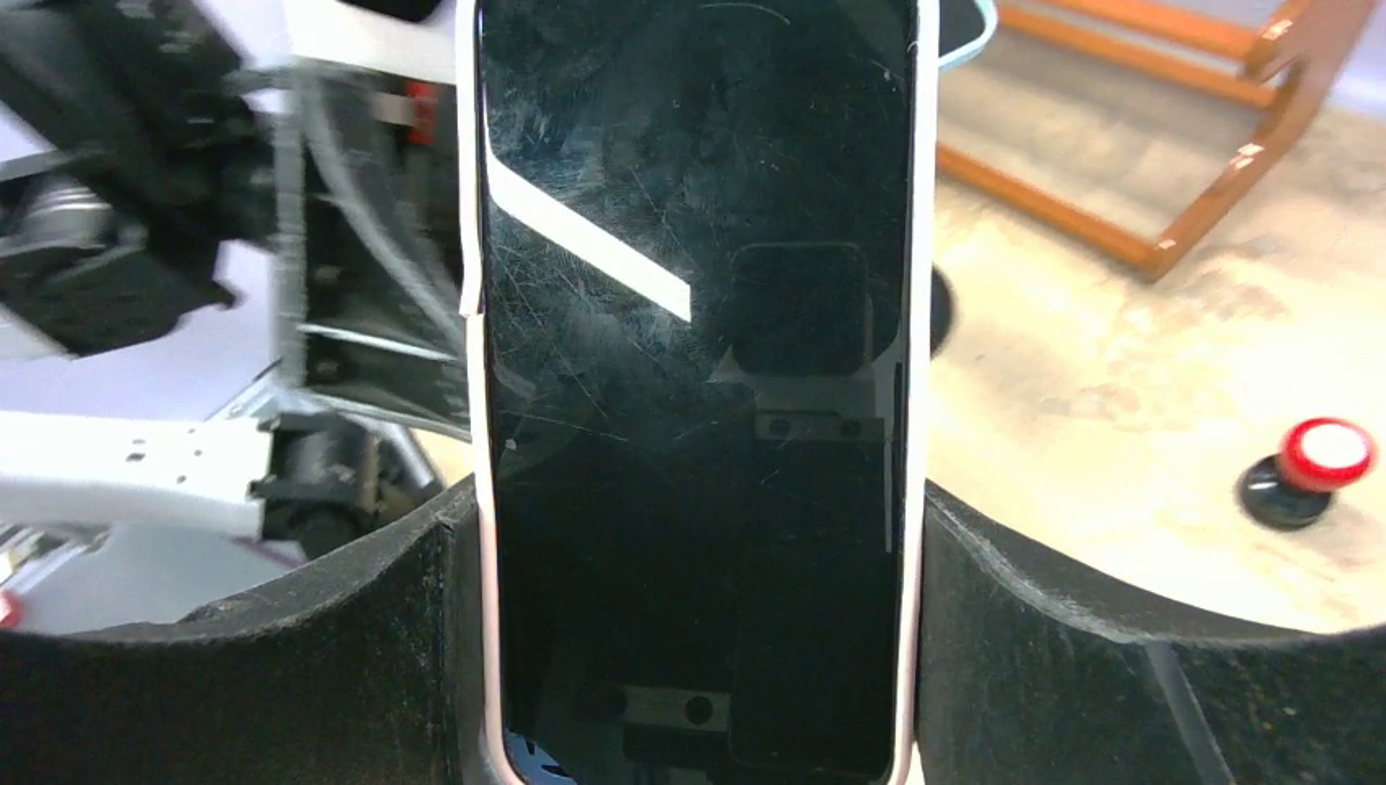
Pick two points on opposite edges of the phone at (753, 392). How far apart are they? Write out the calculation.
Actual span ≈ 7.4 cm
Edge pixels: (469, 392), (925, 392)
Span in the image = 925 - 469 = 456 px
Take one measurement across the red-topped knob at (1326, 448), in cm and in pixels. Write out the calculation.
Actual span ≈ 3.8 cm
Edge pixels: (1326, 417), (1326, 493)
Span in the image = 493 - 417 = 76 px
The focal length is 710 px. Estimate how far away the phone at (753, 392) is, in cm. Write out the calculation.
Distance = focal length × actual span / span in the image = 710 × 7.4 / 456 = 11.5 cm
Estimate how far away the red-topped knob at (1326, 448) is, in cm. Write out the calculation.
Distance = focal length × actual span / span in the image = 710 × 3.8 / 76 = 35.5 cm
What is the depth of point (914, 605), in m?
0.12
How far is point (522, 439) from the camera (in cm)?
11.8
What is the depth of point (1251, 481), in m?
0.41
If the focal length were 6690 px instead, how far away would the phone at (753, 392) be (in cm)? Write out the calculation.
Distance = focal length × actual span / span in the image = 6690 × 7.4 / 456 = 108.6 cm
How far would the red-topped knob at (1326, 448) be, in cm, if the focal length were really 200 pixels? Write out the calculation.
Distance = focal length × actual span / span in the image = 200 × 3.8 / 76 = 10.0 cm
